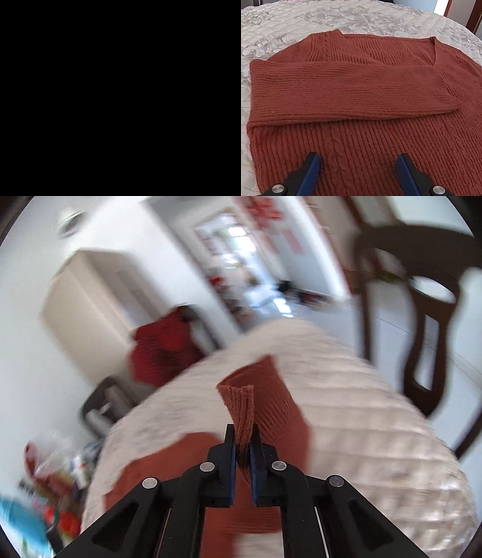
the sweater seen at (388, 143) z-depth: 0.131m
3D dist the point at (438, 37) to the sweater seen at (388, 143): 0.320m
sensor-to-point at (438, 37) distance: 0.347m
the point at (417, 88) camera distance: 0.186m
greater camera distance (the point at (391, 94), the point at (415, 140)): the point at (391, 94)
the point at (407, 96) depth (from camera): 0.174m
